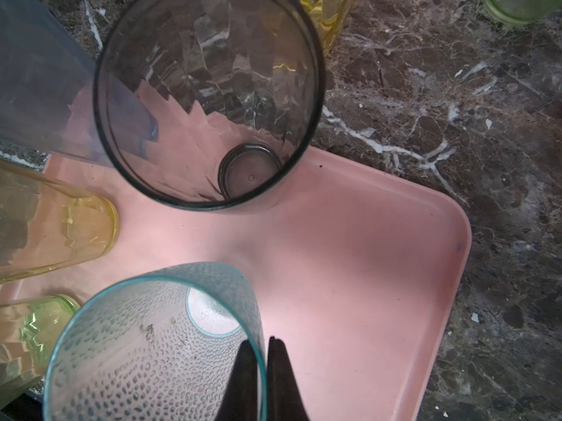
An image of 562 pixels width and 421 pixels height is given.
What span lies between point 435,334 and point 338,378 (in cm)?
8.6

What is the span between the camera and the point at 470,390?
8.20 inches

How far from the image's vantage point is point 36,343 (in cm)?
16.2

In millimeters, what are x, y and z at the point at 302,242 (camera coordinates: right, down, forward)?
(18, 28, 215)

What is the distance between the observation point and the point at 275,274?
0.696ft

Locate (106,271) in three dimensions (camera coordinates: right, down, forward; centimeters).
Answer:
(-16.9, 5.5, 21.2)

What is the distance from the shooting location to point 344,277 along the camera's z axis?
21.2 centimetres

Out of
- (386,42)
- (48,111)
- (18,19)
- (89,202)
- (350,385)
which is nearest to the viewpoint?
(18,19)

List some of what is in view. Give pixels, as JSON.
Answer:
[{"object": "frosted teal glass", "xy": [143, 346]}]

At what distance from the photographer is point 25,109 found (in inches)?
4.48

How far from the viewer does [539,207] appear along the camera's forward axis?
0.223 meters

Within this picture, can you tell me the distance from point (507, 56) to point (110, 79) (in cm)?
31.3

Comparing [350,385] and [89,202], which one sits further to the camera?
[350,385]

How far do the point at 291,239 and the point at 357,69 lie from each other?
0.531 feet

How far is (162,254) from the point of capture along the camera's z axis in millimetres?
213

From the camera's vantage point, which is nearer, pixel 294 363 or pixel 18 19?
pixel 18 19

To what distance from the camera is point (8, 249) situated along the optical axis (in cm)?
11.7

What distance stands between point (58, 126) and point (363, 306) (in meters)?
0.254
